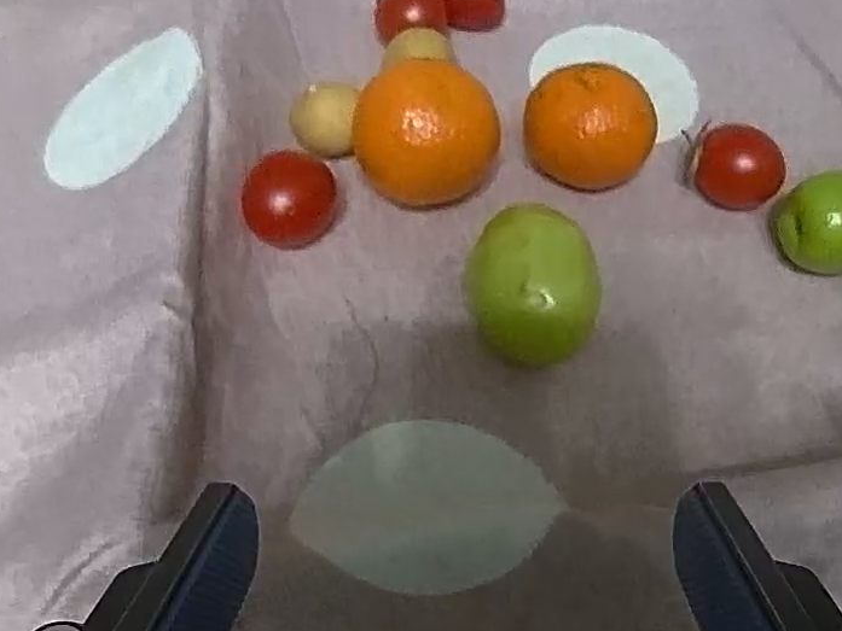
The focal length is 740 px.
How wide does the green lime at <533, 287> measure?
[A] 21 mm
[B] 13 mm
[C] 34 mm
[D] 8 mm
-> [C] 34 mm
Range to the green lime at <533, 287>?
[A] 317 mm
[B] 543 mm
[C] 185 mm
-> [C] 185 mm
